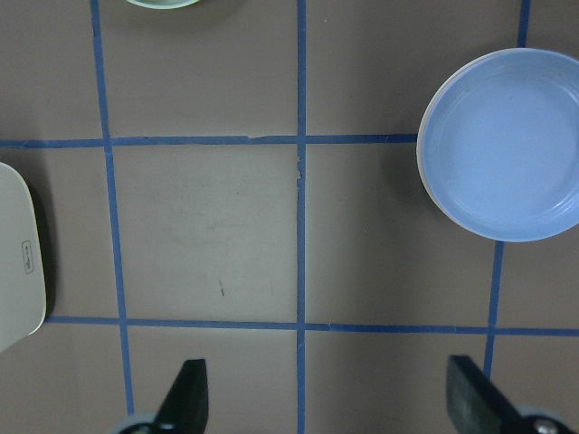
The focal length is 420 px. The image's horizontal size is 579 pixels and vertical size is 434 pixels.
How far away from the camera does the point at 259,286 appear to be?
1.783 ft

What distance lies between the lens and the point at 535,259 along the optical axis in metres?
0.508

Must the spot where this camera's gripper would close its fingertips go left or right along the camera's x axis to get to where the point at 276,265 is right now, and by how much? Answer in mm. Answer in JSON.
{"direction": "left", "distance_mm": 32}

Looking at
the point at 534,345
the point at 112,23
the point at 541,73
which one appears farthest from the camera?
the point at 534,345

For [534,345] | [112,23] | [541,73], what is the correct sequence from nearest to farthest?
[541,73]
[112,23]
[534,345]

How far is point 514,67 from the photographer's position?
45.0 centimetres

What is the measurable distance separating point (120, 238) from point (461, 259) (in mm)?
433

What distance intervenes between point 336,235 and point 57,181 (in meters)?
0.364

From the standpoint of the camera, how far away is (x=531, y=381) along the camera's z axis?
0.539 m

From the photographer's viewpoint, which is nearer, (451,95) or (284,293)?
(451,95)

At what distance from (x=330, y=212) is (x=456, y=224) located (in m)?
0.152

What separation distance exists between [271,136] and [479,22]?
0.858 ft

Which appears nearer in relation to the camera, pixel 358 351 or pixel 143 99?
pixel 143 99

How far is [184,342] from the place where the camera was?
569 millimetres

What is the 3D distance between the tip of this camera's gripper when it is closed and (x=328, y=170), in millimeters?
367

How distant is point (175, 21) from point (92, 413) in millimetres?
546

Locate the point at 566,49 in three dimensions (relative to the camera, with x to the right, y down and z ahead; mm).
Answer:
(302, -186, 458)

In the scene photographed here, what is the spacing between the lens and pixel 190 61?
49.5 centimetres

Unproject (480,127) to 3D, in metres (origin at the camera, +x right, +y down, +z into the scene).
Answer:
(0.214, -0.104, 0.475)

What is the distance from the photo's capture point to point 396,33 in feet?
1.541

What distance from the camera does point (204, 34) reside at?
1.599ft

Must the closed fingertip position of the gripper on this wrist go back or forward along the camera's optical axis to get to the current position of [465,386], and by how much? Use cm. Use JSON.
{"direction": "back", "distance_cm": 3.5}

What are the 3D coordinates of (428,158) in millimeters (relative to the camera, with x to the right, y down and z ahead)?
(154, -68, 474)

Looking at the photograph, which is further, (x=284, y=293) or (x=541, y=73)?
(x=284, y=293)

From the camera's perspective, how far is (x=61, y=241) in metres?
0.556

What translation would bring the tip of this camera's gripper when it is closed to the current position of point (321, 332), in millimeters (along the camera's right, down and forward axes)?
(26, 91, 389)

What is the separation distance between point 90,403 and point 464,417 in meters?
0.619
